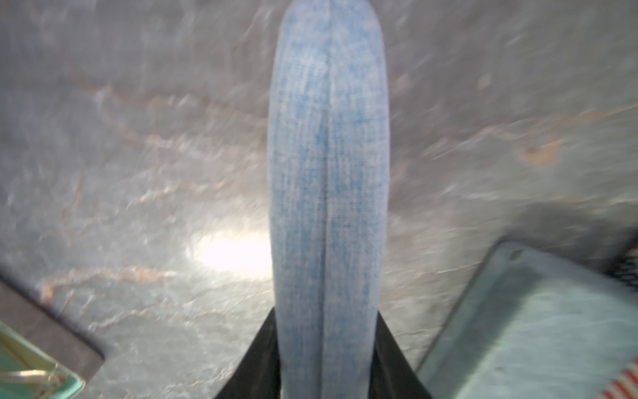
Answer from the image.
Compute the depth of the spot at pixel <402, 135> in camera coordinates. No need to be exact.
12 centimeters
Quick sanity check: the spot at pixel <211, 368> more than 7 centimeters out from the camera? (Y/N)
Y
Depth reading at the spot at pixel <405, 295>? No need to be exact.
15 centimeters
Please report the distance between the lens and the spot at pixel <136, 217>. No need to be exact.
14 centimeters
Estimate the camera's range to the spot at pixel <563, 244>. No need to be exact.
13 centimeters
